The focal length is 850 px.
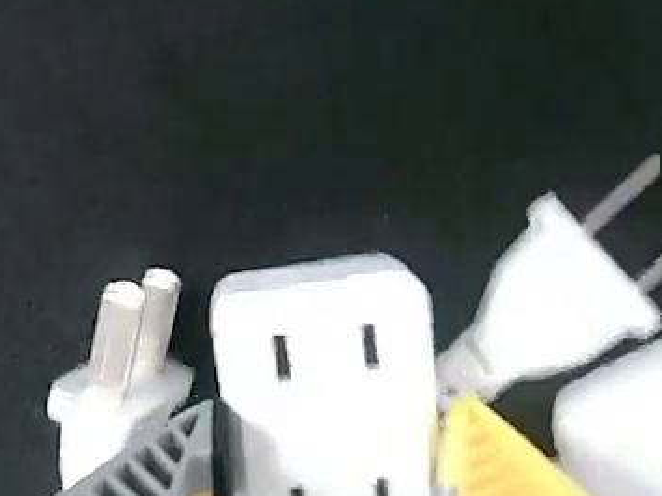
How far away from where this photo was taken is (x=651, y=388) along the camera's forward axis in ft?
0.40

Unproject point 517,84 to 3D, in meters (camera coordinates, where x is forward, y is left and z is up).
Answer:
(0.139, -0.029, 0.026)

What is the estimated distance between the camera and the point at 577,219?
0.459 ft

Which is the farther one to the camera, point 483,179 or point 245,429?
point 483,179

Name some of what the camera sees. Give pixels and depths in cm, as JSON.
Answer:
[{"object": "white outlet block", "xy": [325, 355], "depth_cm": 11.0}, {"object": "round-pinned plug", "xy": [116, 364], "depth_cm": 11.9}]

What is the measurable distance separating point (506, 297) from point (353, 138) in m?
0.04

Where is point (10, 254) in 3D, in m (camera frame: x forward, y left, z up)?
(0.134, 0.052, -0.001)

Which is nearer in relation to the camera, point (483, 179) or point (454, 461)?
point (454, 461)

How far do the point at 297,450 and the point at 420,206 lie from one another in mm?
47

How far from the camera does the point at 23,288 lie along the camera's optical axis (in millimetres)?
134

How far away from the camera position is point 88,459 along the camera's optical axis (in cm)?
11.8

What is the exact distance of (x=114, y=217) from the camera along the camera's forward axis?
135mm

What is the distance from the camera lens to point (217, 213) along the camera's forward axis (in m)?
0.14

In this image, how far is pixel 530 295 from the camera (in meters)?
0.13

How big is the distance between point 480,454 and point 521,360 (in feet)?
0.09

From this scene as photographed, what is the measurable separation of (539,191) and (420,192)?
0.062 ft

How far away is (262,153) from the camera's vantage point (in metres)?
0.14

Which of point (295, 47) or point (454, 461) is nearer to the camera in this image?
point (454, 461)
